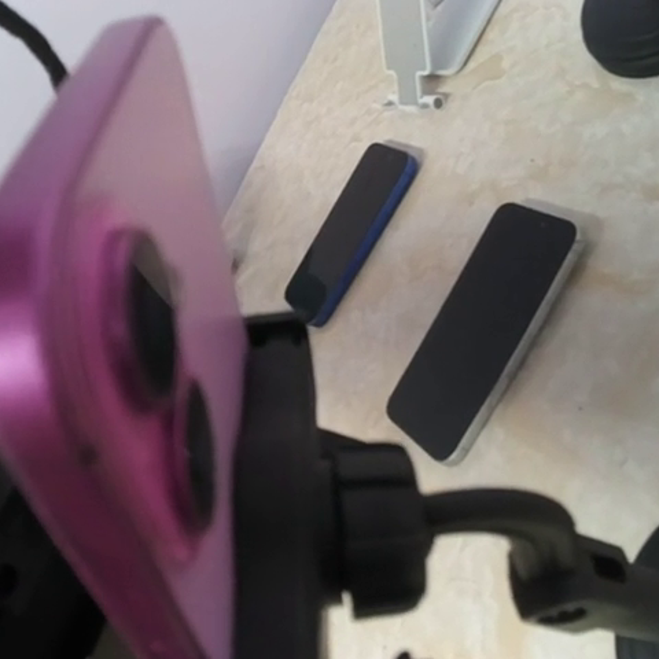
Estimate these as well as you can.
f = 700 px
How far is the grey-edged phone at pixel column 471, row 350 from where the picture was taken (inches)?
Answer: Depth: 14.6 inches.
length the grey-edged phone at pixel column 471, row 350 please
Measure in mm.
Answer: About 143 millimeters.
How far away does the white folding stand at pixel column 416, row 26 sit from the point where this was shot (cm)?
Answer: 48.2 centimeters or so.
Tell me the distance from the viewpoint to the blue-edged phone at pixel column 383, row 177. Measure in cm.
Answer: Around 51.1 centimeters.
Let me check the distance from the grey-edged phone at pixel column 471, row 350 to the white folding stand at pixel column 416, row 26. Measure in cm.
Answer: Roughly 25.7 centimeters in a straight line.
